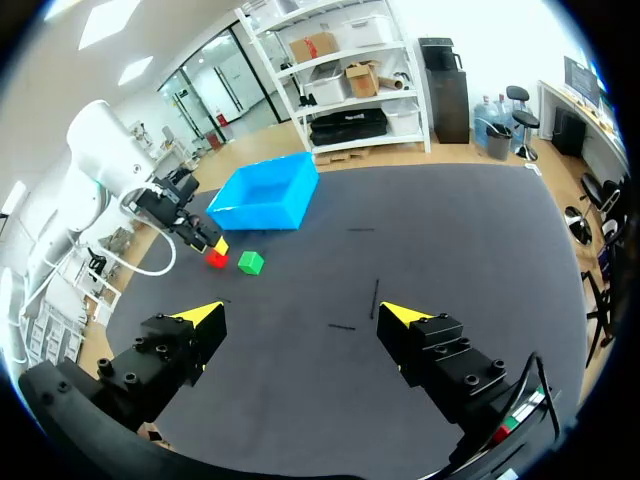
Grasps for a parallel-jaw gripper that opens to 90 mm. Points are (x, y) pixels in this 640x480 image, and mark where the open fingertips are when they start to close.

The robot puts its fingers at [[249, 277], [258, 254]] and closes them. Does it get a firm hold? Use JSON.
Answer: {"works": true}

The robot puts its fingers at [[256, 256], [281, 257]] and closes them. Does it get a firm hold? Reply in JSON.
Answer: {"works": false, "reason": "finger_hits_object"}

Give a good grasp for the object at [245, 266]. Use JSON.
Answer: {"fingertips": [[248, 284], [262, 248]]}

